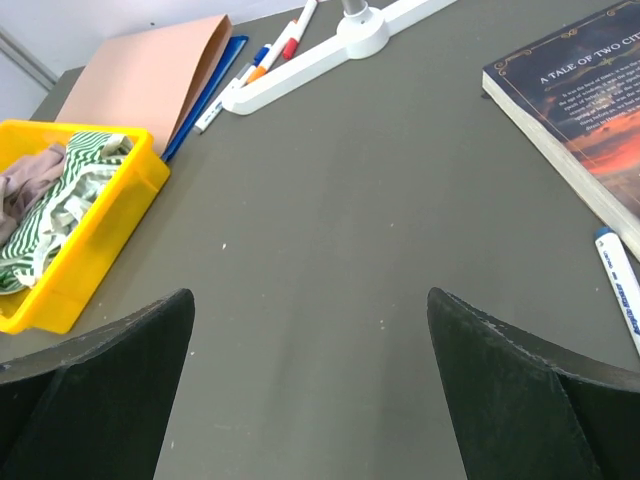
The white pole stand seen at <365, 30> vs. the marker seen at <610, 247> — which is nearer the gripper? marker
From the tips of the fingers, how far is it to the green-and-white striped cloth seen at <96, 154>? In centimetres, please. Digits only. 39.5
